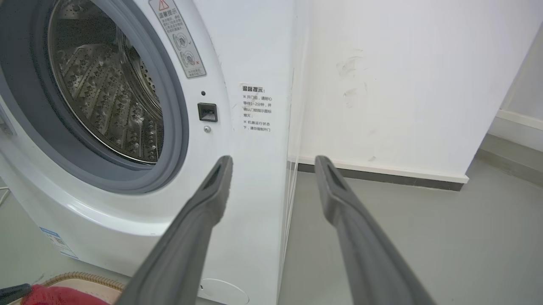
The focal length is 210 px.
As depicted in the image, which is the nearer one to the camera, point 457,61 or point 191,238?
point 191,238

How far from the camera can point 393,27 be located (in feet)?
2.09

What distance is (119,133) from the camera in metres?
0.58

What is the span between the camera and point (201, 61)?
22.1cm

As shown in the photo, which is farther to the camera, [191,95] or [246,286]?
[246,286]

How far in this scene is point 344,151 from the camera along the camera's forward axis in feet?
2.85

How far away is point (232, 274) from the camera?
39.0cm

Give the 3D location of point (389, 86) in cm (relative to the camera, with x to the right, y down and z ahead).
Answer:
(41.2, -21.8, 71.7)

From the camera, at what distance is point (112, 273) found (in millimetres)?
529

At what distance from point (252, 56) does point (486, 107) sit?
89.6 cm

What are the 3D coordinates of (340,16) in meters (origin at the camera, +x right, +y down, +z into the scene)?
(0.224, -0.422, 0.655)

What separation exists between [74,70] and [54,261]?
537mm

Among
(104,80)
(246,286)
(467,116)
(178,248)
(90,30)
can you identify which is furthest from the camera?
(467,116)

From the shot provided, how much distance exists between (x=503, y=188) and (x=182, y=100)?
1286 mm

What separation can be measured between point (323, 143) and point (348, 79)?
0.876ft

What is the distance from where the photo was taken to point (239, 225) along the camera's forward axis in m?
0.31

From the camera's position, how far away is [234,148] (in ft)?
0.80

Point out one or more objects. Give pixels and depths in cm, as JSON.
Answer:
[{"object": "steel drum", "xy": [106, 84], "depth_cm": 59.8}, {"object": "white wall", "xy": [382, 84], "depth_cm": 72.0}]
